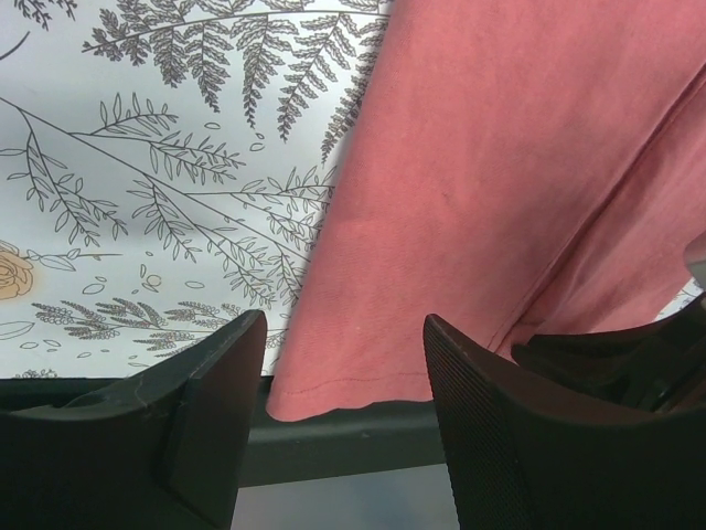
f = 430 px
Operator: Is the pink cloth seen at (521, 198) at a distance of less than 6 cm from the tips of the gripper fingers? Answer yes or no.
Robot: no
